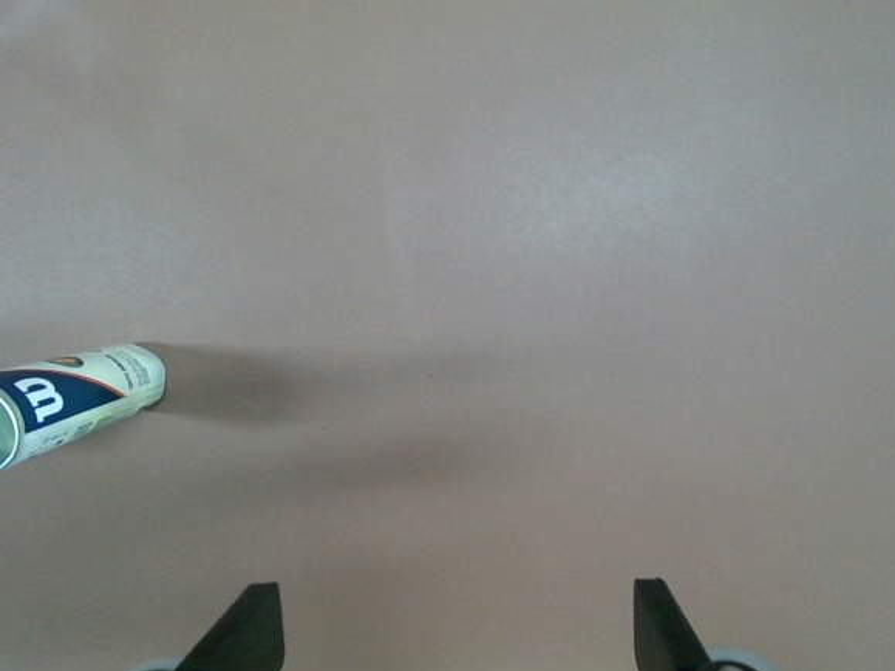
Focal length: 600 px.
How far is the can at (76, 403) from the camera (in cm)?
51.8
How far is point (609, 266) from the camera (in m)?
0.615
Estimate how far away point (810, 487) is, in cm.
65.4
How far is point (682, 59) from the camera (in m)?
0.580
